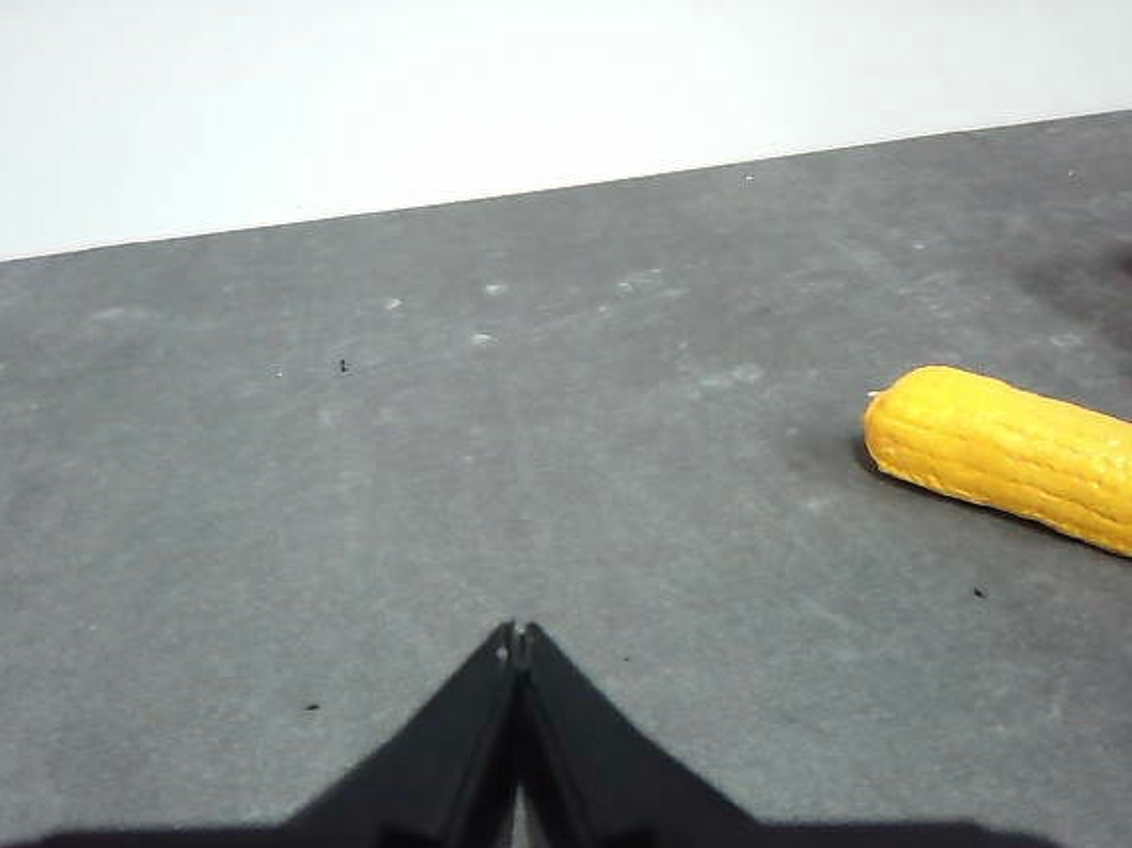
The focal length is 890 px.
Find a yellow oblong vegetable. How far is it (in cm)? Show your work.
Location: (981, 441)
Edge pixels: (991, 504), (1029, 392)
Size in the image = sqrt((1029 - 991)**2 + (504 - 392)**2) = 118 px
Actual size ~ 4.2 cm
Distance from the camera = focal length * actual size / size in the image = 890 * 4.2 / 118 = 31.7 cm
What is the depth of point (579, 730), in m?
0.096
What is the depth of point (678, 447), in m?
0.380
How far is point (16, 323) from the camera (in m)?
0.571
